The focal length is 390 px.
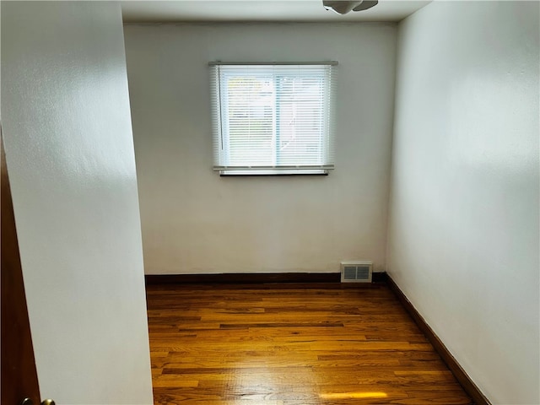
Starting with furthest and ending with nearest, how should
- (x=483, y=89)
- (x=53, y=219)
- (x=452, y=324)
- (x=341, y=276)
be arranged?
(x=341, y=276) > (x=452, y=324) > (x=483, y=89) > (x=53, y=219)

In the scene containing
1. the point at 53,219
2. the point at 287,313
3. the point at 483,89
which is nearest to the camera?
the point at 53,219

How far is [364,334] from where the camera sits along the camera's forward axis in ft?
9.18

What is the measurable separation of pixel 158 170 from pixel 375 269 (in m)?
2.26

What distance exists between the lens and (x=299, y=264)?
372cm

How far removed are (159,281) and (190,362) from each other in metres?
1.37

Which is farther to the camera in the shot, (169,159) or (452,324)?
(169,159)

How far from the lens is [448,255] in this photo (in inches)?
95.5

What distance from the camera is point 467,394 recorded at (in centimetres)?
218

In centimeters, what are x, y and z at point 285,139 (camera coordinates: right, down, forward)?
(14, -56, 341)

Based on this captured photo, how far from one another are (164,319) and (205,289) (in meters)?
0.60

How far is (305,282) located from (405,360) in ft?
4.48

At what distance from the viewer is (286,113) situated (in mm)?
3354

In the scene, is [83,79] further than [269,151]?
No

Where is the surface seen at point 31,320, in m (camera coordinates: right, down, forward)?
(-0.54, 0.27, 0.87)

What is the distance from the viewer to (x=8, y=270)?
707 mm

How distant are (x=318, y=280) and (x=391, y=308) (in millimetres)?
757

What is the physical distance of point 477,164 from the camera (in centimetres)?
206

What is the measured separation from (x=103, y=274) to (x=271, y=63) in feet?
8.24

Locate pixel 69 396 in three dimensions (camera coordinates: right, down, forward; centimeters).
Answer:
(-54, 52, 104)

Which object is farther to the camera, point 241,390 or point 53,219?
point 241,390

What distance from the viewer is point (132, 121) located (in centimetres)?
338

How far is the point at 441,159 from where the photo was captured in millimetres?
2494
